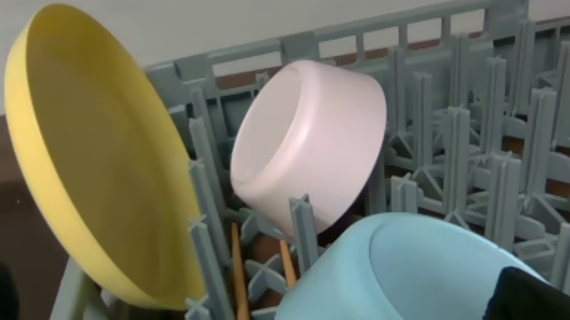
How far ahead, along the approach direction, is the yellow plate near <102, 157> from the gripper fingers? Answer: 17.1 cm
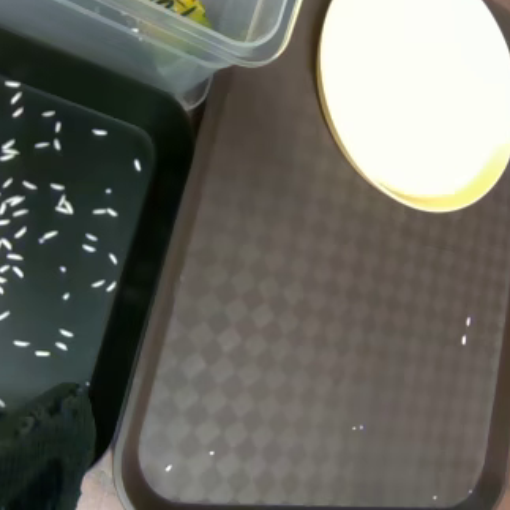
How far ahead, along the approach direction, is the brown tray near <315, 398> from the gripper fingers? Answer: 17.6 cm
